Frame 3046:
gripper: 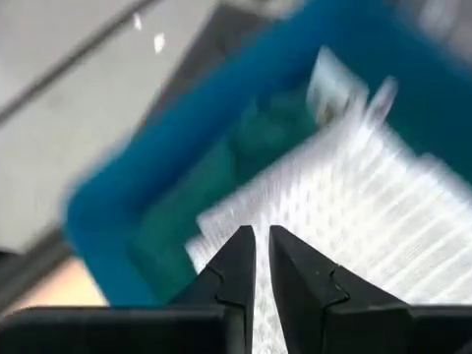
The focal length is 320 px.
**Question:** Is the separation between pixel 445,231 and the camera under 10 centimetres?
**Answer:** nope

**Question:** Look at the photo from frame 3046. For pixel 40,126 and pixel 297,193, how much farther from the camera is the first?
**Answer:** 116.6 centimetres

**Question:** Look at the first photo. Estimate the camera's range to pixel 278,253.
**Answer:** 8.8 centimetres

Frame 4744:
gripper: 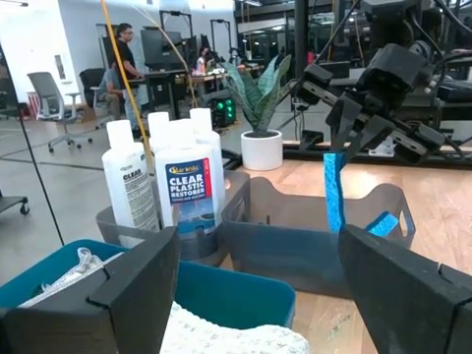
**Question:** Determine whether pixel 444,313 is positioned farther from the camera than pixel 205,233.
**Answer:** nope

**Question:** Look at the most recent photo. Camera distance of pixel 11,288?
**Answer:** 28.1 centimetres

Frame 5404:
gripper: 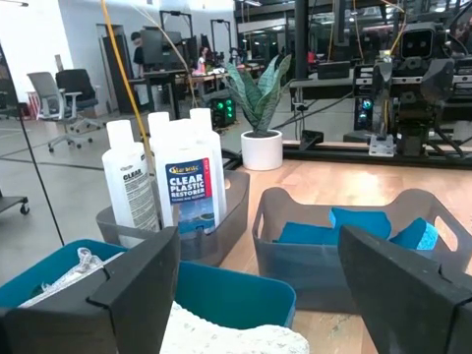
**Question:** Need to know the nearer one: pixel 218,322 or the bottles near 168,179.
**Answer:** pixel 218,322

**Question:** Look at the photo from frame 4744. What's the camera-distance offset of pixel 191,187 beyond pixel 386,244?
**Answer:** 25.9 centimetres

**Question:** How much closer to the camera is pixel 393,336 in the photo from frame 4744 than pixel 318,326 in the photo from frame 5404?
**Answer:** 22.3 centimetres

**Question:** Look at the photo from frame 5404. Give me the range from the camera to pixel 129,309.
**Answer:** 6.5 centimetres

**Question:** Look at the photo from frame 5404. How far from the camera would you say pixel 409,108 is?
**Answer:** 63.8 centimetres

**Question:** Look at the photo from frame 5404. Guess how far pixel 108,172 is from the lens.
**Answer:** 35.0 centimetres

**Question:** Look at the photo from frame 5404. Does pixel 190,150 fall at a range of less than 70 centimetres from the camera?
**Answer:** yep

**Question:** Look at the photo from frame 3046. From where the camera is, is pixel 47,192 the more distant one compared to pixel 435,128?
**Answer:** yep

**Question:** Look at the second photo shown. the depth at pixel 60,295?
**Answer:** 6.0 centimetres

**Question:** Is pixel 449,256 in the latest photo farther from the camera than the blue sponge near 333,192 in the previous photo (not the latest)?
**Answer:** nope

